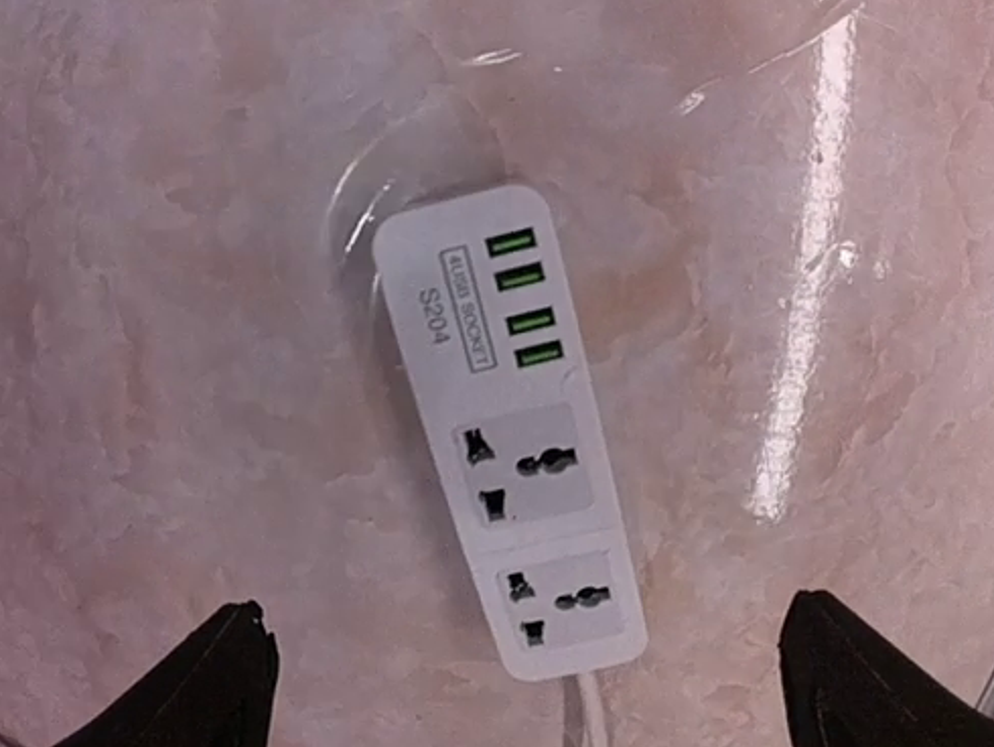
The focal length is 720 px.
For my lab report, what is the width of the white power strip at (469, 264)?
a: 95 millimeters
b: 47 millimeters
b
